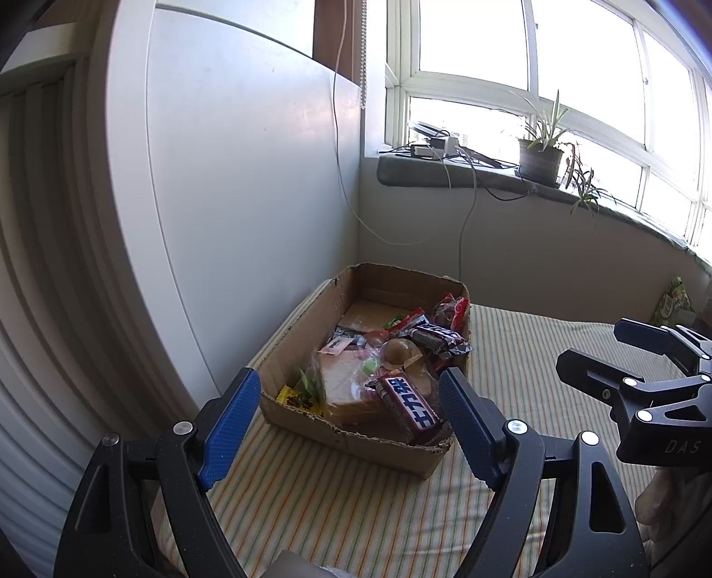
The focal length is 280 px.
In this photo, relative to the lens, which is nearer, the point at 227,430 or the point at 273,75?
the point at 227,430

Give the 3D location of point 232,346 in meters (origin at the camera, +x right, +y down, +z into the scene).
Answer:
(-0.145, 0.068, 0.300)

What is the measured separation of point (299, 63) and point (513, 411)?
532mm

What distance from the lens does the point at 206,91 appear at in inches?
6.90

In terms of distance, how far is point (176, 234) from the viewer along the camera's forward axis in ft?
0.64

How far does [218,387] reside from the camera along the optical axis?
10.75 inches

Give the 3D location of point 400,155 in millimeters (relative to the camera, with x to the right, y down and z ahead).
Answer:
(135, -403, 765)

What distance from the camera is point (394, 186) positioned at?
0.70 metres

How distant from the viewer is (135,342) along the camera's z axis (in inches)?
7.99

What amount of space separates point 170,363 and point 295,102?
365 millimetres

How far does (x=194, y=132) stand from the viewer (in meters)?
0.18

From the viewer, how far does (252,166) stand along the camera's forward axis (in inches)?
10.98

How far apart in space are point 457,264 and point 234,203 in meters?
0.63

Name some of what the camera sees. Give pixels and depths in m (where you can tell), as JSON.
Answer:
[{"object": "green packet", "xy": [674, 301]}, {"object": "open cardboard box", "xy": [355, 441], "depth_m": 0.180}, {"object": "potted plant", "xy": [540, 153], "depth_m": 0.561}, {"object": "bagged sandwich", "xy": [344, 389], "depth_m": 0.235}, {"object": "white panel", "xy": [242, 177], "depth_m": 0.267}]

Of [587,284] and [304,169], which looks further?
[587,284]

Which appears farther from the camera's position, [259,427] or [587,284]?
[587,284]

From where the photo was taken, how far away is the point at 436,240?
28.85 inches

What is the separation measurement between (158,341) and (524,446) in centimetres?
24.5
